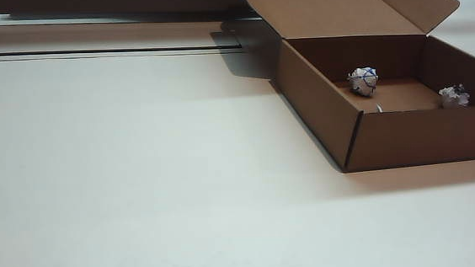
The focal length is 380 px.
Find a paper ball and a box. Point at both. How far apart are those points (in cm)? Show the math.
Paper ball: at (362, 78), depth ≈ 47.1 cm
Box: at (345, 11), depth ≈ 54.5 cm
Gap in the image plane ≈ 10.9 cm
Depth gap = 54.5 - 47.1 = 7.4 cm
Straight-line distance = √(gap in the image plane² + depth gap²) = √(10.9² + 7.4²) = 13.2 cm
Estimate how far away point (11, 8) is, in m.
0.63
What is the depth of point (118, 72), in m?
0.52
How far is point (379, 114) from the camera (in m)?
0.32
